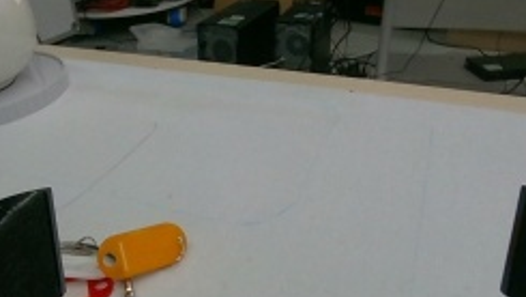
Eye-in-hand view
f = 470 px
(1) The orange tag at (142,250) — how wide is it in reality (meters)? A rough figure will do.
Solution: ~0.02 meters
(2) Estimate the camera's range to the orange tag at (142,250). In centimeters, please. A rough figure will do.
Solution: ~23 centimeters
